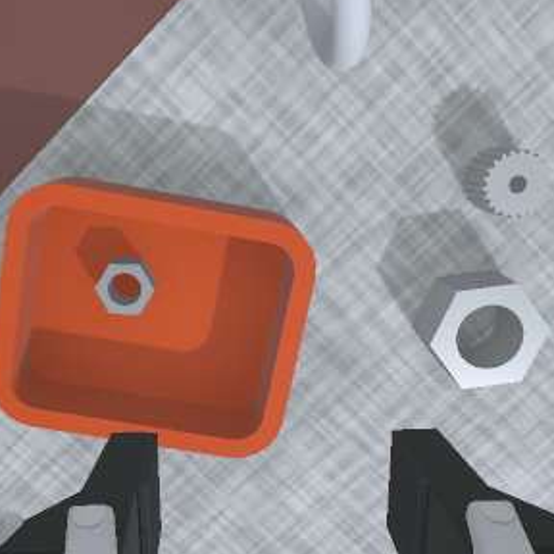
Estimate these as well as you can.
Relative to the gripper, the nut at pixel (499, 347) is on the right.
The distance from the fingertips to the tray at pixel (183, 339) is 4.6 in.
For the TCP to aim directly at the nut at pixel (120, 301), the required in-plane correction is 1.9 in to the left and 0.1 in up.
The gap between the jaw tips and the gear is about 5.6 in.
